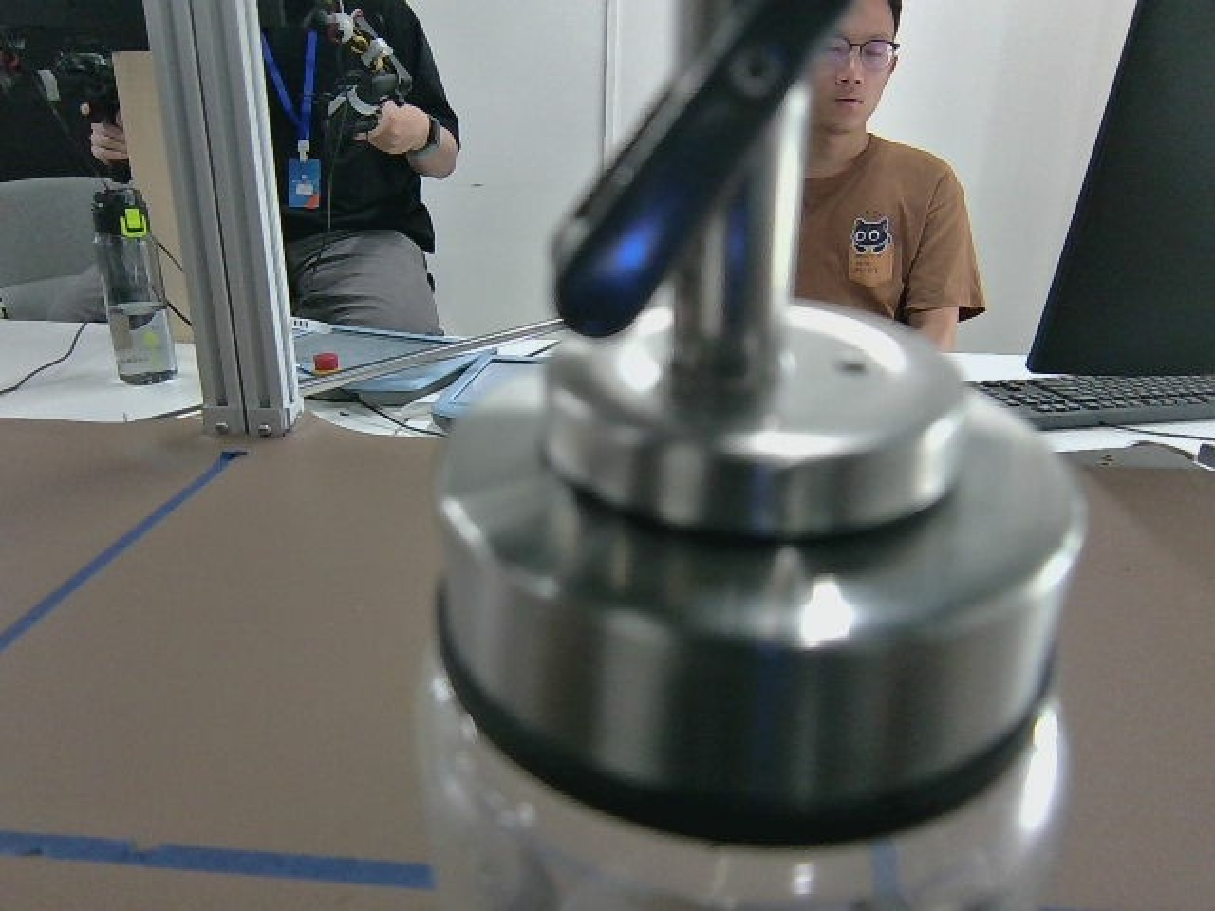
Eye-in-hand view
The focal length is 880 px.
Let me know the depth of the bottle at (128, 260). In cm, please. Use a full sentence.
The camera sees the bottle at (128, 260) at a depth of 106.7 cm.
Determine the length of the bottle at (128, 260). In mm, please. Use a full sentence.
The longest side of the bottle at (128, 260) is approximately 242 mm.
